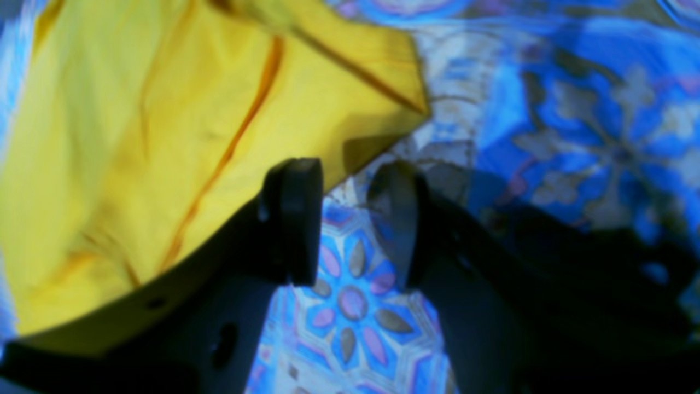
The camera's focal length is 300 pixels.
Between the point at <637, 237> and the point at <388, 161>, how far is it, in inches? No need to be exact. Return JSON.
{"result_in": 4}
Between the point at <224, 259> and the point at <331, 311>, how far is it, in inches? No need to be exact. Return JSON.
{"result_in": 4}
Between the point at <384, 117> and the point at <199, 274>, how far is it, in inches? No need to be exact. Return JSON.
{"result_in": 4}
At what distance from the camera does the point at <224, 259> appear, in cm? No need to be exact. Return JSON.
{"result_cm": 7}
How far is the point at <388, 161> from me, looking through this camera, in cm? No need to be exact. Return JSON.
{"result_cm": 14}
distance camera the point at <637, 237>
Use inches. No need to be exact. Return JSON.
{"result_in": 4}
